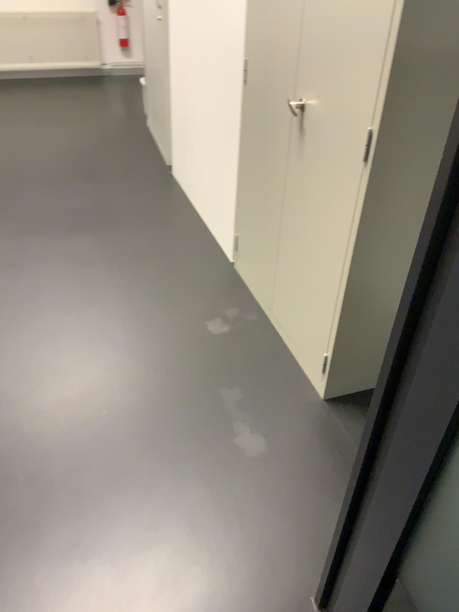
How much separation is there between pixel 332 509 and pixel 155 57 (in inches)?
129

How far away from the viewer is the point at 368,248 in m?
1.59

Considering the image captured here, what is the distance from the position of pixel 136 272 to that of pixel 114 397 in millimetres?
869

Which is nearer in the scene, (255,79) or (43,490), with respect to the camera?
(43,490)

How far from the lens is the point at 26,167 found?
3.72 metres

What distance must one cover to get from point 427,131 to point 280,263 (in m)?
0.77

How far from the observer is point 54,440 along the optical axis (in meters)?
1.72

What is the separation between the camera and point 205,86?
2596 mm

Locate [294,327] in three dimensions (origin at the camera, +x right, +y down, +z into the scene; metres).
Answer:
(0.26, 0.11, 2.01)

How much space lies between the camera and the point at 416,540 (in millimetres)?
879

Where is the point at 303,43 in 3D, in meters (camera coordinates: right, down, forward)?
(0.23, -0.79, 1.58)

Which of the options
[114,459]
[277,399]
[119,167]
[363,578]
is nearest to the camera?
[363,578]

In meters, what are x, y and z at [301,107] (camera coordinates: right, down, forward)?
(0.24, -0.62, 1.66)

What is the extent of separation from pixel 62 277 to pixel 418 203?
5.72 ft

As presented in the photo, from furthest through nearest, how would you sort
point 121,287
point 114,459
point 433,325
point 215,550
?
point 121,287 → point 114,459 → point 215,550 → point 433,325

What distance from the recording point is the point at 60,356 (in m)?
2.07

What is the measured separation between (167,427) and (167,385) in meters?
0.21

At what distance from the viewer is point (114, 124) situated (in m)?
4.64

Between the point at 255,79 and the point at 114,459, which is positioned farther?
the point at 255,79

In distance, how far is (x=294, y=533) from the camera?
1.48 meters

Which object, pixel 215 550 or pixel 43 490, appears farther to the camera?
pixel 43 490

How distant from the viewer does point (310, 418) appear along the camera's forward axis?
1.85 m

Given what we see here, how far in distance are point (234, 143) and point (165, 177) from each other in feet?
4.66
